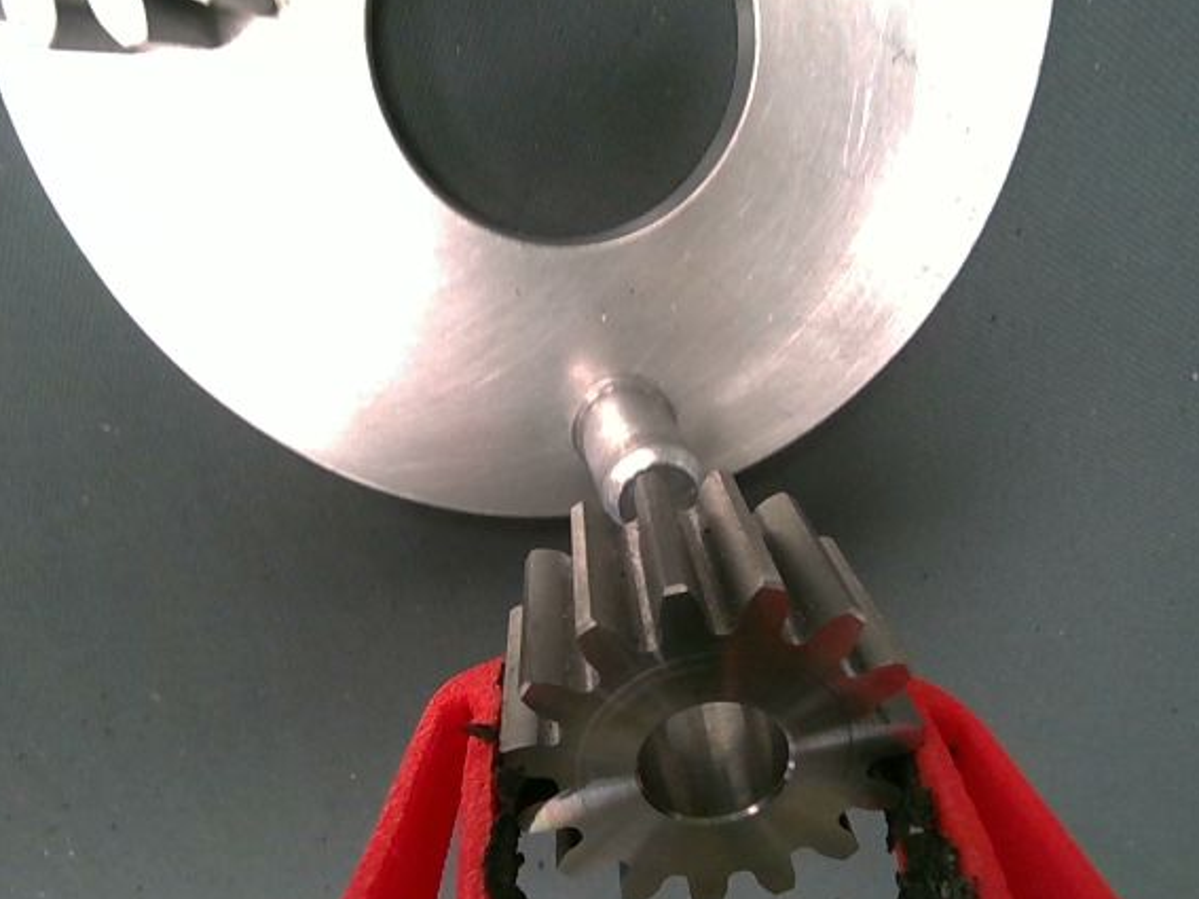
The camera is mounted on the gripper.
Of the two, the larger gear at pixel (x=703, y=673) and the silver disc, the farther is the silver disc.
Width-wise, the larger gear at pixel (x=703, y=673) comes in at 3.8cm.
